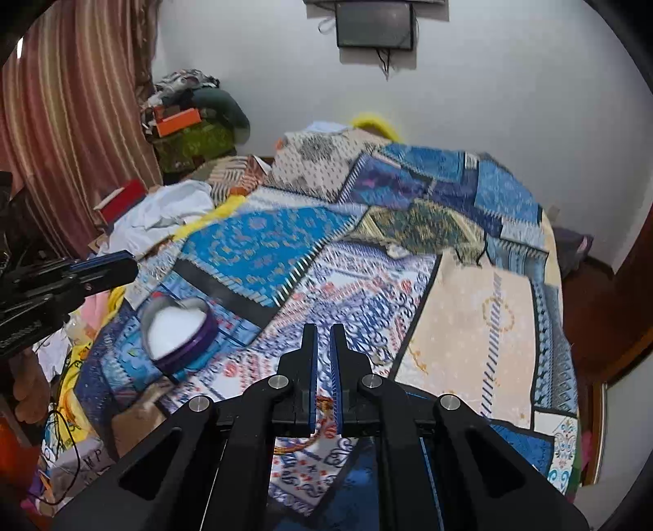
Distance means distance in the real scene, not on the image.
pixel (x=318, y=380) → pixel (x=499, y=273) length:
30.2 cm
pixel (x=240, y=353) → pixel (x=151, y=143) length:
184.4 cm
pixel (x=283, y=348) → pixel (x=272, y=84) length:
163.9 cm
